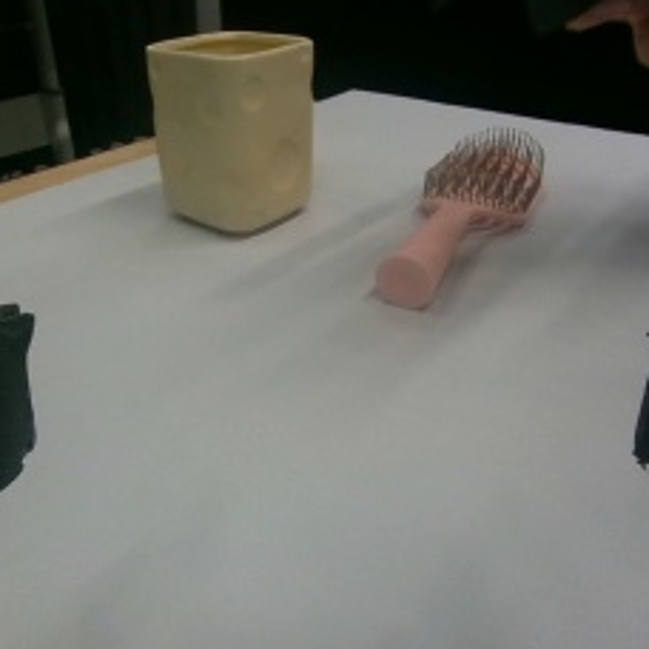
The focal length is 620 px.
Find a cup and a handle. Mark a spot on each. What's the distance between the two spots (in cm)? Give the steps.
Cup: pixel (231, 95), depth ≈ 34.4 cm
Handle: pixel (411, 271), depth ≈ 30.9 cm
Difference in the image plane ≈ 13.6 cm
Depth difference = 34.4 - 30.9 = 3.5 cm
Total distance = √(difference in the image plane² + depth difference²) = √(13.6² + 3.5²) = 14.0 cm
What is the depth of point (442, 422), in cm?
24.8
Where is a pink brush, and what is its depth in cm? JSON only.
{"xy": [482, 183], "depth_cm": 39.9}
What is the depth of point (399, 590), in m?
0.185
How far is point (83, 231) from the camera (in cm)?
41.1
